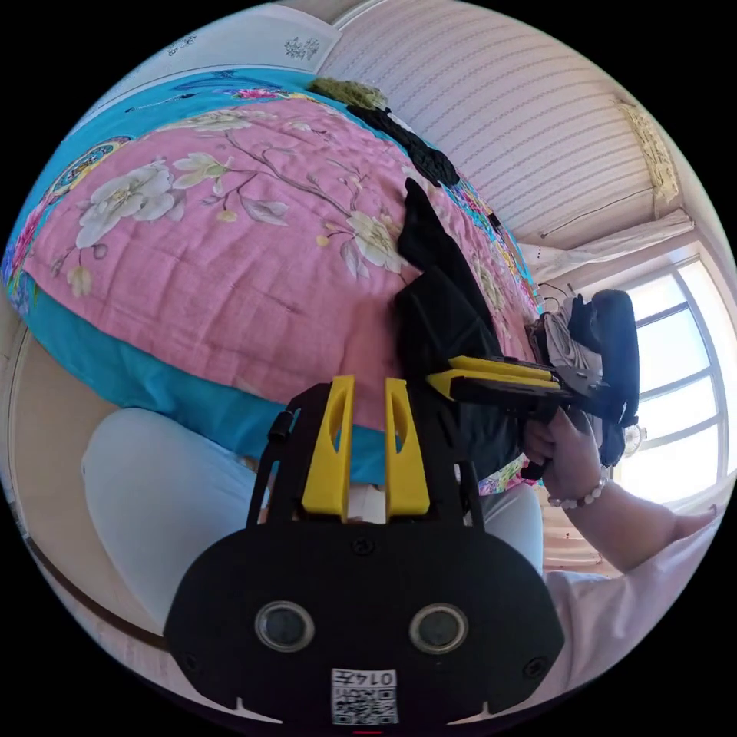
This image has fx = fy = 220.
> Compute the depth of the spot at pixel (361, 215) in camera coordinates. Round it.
0.26 m.
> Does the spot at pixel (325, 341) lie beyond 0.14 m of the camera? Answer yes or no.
Yes.
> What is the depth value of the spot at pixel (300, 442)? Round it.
0.08 m.
